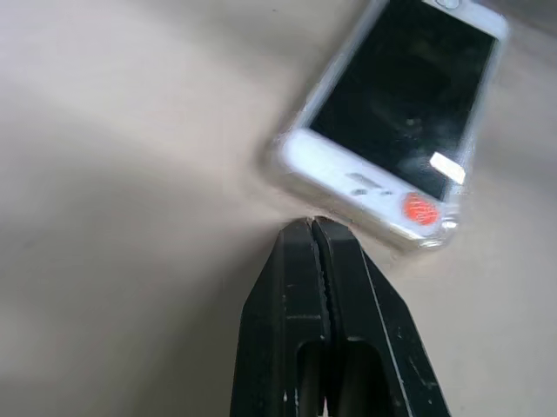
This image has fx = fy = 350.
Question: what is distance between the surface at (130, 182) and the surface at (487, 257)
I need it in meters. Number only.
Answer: 0.116

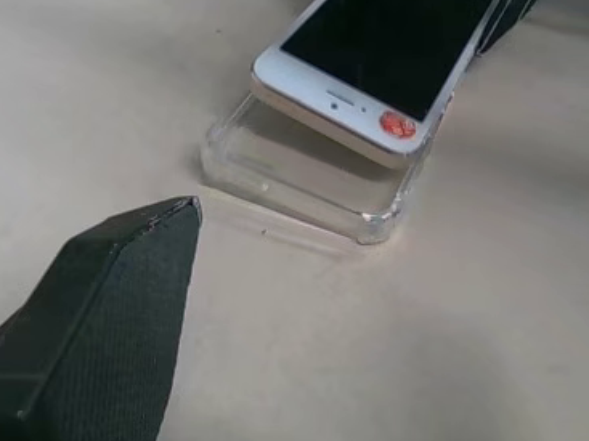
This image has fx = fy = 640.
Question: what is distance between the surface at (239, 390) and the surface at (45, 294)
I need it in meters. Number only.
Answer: 0.077

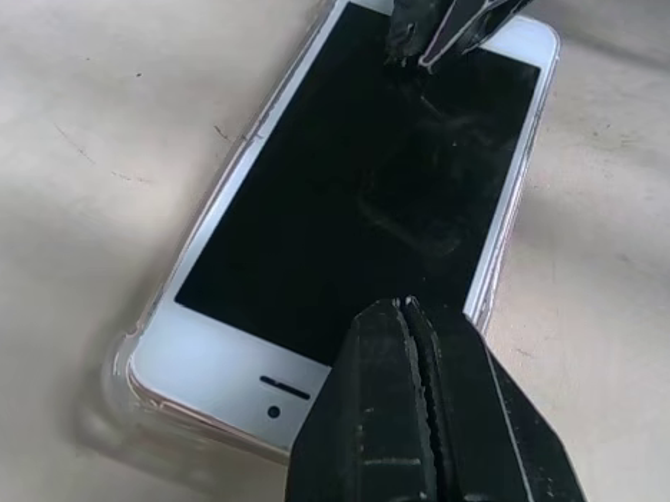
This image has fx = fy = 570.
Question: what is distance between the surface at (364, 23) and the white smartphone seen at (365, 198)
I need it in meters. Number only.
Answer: 0.056

